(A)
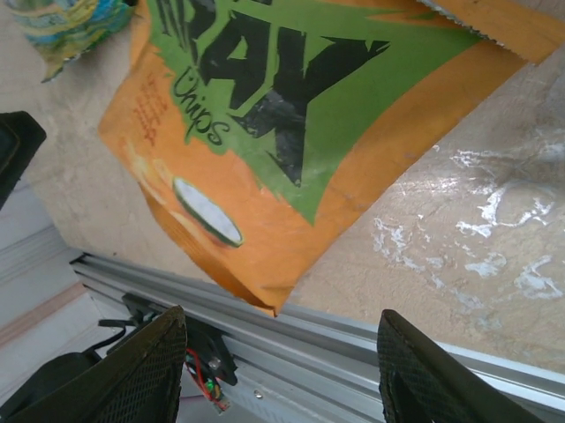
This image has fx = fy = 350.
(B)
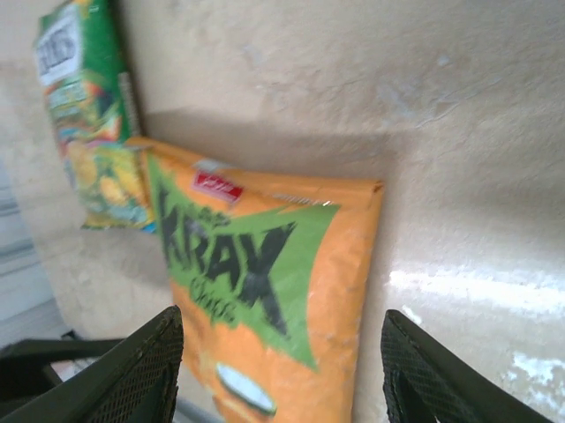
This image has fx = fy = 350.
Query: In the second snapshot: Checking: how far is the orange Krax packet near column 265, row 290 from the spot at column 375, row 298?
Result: 0.049 metres
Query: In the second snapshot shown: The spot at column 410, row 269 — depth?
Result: 0.137 metres
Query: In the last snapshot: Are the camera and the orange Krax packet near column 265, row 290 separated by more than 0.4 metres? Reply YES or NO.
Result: NO
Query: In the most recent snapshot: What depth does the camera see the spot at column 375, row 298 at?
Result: 0.152 metres
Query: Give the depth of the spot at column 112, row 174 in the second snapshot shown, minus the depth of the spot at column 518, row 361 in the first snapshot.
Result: 0.085 metres
